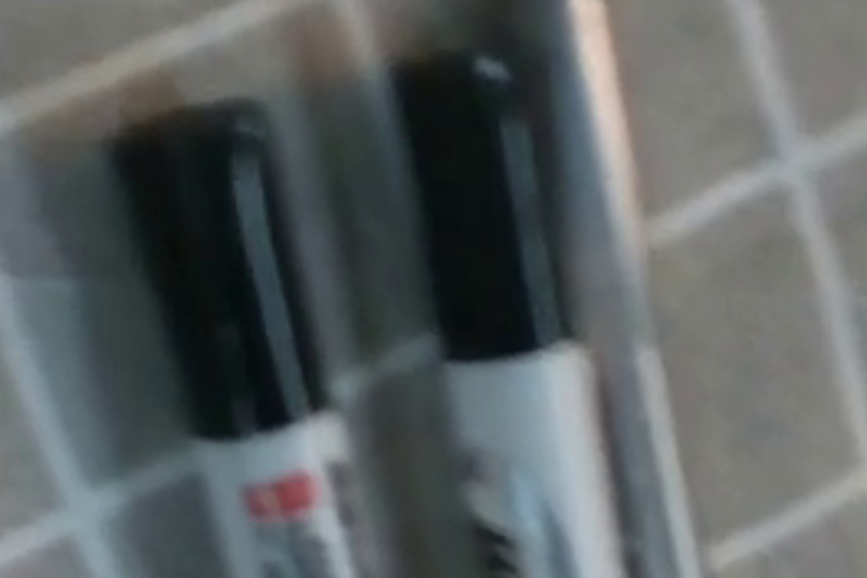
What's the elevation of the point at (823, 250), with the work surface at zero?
0.0 inches
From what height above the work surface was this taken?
7.1 inches
